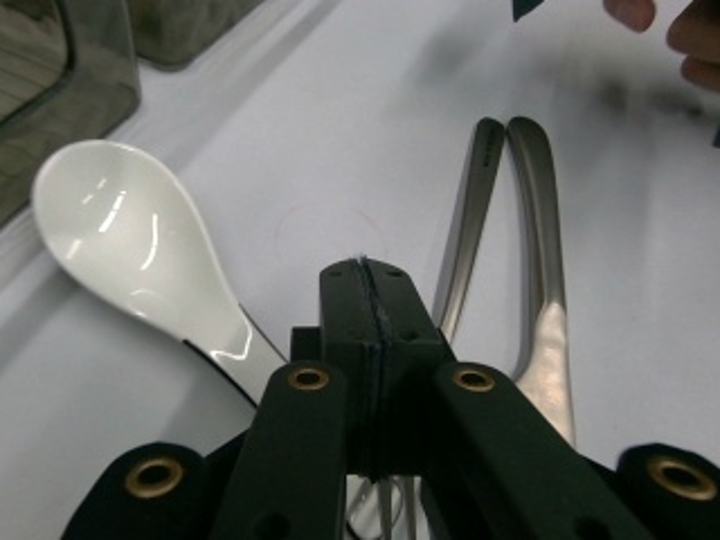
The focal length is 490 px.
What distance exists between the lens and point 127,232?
0.470ft

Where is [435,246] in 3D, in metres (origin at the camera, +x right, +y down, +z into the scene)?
(0.027, -0.009, 0.182)

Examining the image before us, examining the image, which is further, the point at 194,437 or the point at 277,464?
the point at 194,437

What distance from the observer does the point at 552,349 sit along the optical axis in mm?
165

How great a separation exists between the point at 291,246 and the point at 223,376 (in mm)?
53

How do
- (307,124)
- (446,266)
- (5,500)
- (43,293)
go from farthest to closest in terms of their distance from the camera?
(307,124) → (446,266) → (43,293) → (5,500)

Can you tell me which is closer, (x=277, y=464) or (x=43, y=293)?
(x=277, y=464)

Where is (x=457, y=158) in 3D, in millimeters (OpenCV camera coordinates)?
(41, -47, 212)

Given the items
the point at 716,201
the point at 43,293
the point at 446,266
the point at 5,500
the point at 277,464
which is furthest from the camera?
the point at 716,201

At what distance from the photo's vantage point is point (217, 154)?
0.18m

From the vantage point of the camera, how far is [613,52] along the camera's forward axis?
0.30 m

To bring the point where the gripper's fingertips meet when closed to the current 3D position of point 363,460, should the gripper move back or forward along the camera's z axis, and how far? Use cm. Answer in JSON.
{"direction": "back", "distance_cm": 3.5}

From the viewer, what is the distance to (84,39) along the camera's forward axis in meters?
0.14

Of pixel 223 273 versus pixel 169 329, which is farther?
pixel 223 273

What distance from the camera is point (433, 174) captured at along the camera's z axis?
0.20m

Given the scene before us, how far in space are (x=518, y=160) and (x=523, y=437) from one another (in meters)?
0.18

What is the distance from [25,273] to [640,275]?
216 millimetres

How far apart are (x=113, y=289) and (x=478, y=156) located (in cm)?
15.2

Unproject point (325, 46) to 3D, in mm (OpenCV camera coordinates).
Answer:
(-17, -109, 237)

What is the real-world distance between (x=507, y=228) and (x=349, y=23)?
140 mm

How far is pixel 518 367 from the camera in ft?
0.53

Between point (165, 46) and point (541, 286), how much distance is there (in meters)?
0.17

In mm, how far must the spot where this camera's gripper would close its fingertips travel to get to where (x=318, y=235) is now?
63

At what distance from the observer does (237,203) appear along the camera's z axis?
0.562 ft

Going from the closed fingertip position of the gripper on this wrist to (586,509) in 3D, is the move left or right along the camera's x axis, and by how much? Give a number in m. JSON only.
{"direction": "right", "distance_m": 0.023}

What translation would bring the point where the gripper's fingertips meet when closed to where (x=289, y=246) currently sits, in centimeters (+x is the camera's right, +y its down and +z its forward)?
(-2.4, -1.6, 5.2)

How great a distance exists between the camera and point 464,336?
163 millimetres
